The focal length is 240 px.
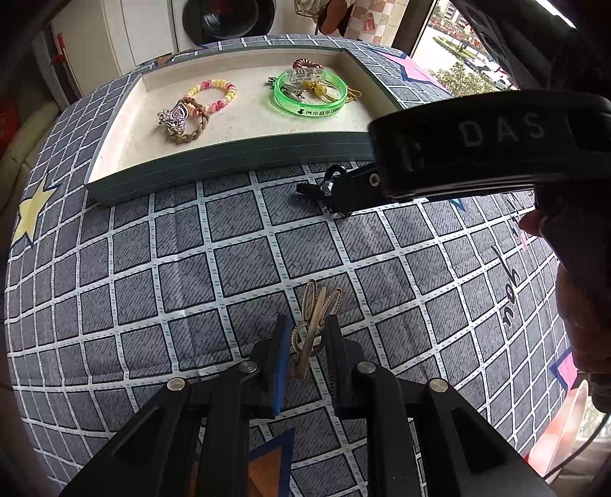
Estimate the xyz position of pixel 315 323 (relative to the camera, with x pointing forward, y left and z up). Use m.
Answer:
(0.133, -0.004, -0.036)

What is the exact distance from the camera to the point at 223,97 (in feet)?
0.653

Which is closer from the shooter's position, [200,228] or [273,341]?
[273,341]

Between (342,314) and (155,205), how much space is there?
6.31 inches

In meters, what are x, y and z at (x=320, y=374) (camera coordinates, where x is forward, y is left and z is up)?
(0.132, -0.008, -0.068)

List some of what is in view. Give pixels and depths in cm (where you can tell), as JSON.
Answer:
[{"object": "green bangle", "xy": [305, 110]}, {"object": "grey checked cloth", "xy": [152, 267], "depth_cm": 13.7}, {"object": "braided band", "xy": [176, 116]}, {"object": "yellow star", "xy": [30, 213]}, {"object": "gold hair clip", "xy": [314, 310], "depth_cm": 13.7}, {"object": "beaded bracelet", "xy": [228, 93]}]

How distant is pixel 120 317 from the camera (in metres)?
0.122

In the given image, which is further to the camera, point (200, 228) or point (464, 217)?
point (464, 217)

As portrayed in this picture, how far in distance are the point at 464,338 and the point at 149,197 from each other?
0.906ft

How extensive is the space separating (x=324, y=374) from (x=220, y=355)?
64 millimetres

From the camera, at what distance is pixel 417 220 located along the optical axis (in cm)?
17.9

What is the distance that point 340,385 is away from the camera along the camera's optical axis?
0.072m

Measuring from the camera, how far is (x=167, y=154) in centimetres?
16.7

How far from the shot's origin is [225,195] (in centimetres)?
16.3

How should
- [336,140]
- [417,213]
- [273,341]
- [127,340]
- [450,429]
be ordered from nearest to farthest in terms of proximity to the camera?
1. [450,429]
2. [273,341]
3. [127,340]
4. [336,140]
5. [417,213]

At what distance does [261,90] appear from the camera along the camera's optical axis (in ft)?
0.684

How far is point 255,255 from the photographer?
151mm

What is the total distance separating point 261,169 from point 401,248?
0.123 metres
